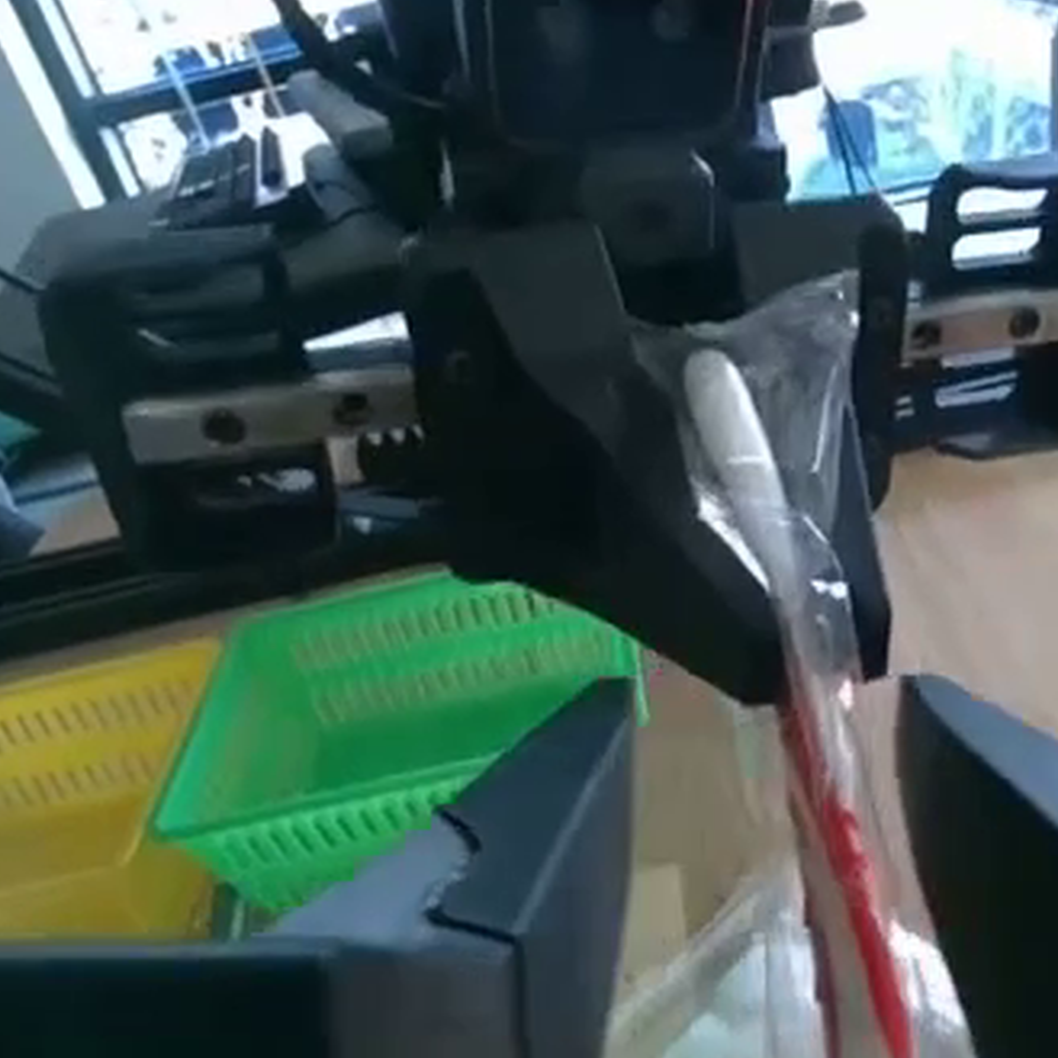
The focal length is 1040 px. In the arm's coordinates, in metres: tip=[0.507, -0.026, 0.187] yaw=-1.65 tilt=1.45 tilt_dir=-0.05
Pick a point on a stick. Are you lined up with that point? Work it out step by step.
Stick: at (831, 824)
Going straight down, the gripper lands at: (785, 721)
Error right in the picture ≈ 0.003 m
Error up in the picture ≈ -0.005 m
Picture right, in the arm's axes = (cos(yaw), sin(yaw)) = (cos(-1.65), sin(-1.65)) = (-0.079, -0.997)
Picture up, in the arm's axes = (-sin(yaw), cos(yaw)) = (0.997, -0.079)
Move = error right · picture right + error up · picture up = 0.003 · (-0.079, -0.997) + (-0.005) · (0.997, -0.079) = (-0.005, -0.003) m
Goal = tip + move = (0.507, -0.026) + (-0.005, -0.003) = (0.502, -0.029) m
Distance to move = √((-0.005)² + (-0.003)²) = 0.006 m
Lined up (within 0.02 m)? 0.006 < 0.02, so yes
